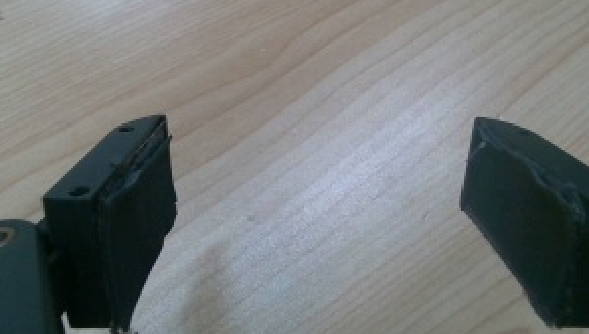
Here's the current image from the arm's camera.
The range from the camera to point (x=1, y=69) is 6.5 in.
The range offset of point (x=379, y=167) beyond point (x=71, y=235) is 3.1 in.
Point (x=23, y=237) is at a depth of 2.7 in.
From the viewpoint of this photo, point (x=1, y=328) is 2.0 in away.
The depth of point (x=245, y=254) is 5.3 in.
